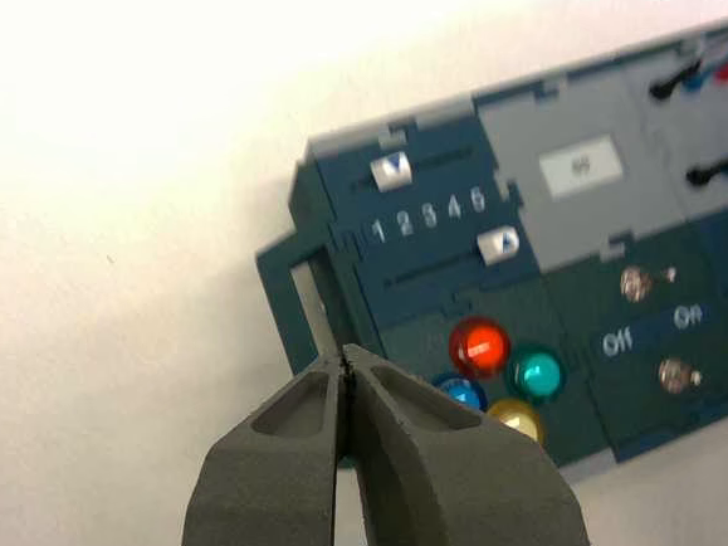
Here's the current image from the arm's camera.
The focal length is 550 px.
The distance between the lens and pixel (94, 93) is 36.0 cm.
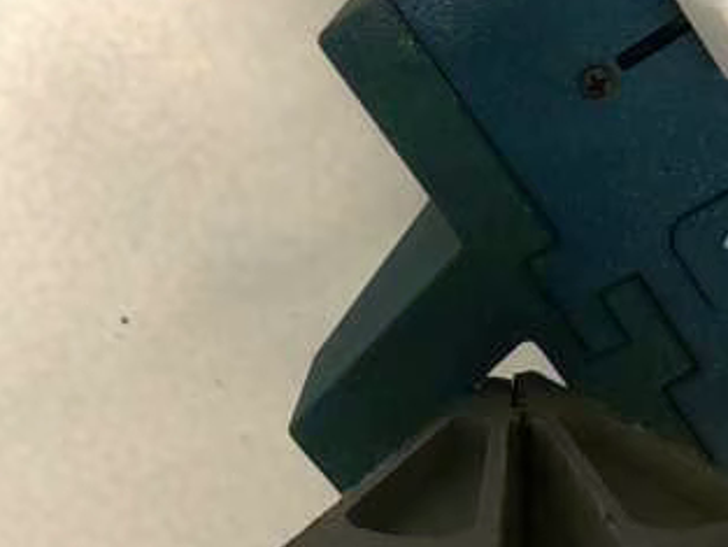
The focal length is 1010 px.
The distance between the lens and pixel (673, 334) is 13.1 cm.
